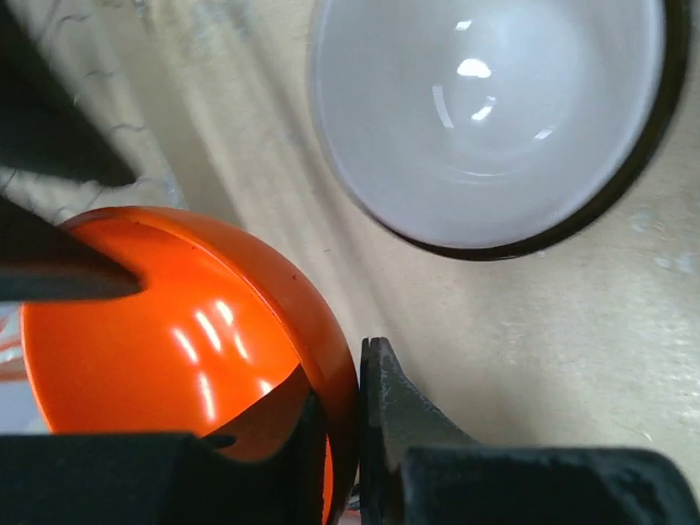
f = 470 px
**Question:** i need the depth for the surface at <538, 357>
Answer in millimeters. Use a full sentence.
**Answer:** The surface at <538, 357> sits 232 millimeters from the camera.

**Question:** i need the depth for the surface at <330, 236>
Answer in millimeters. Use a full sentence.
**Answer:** The surface at <330, 236> sits 292 millimeters from the camera.

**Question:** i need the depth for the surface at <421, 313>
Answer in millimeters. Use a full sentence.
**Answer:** The surface at <421, 313> sits 267 millimeters from the camera.

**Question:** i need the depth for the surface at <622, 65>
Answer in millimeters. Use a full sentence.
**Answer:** The surface at <622, 65> sits 130 millimeters from the camera.

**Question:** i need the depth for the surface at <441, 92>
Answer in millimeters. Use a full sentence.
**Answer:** The surface at <441, 92> sits 195 millimeters from the camera.

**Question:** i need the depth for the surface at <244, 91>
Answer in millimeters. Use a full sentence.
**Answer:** The surface at <244, 91> sits 302 millimeters from the camera.

